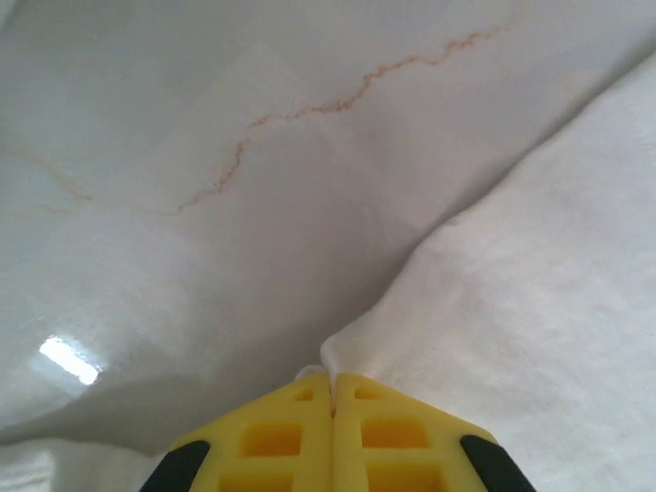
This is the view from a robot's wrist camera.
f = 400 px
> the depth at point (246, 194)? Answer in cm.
10.7 centimeters
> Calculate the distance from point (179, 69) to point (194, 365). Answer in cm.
7.9 centimeters
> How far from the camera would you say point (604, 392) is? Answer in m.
0.133 meters
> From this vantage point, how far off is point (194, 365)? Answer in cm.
11.4 centimeters
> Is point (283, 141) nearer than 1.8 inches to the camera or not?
no
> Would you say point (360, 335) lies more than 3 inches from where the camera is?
yes
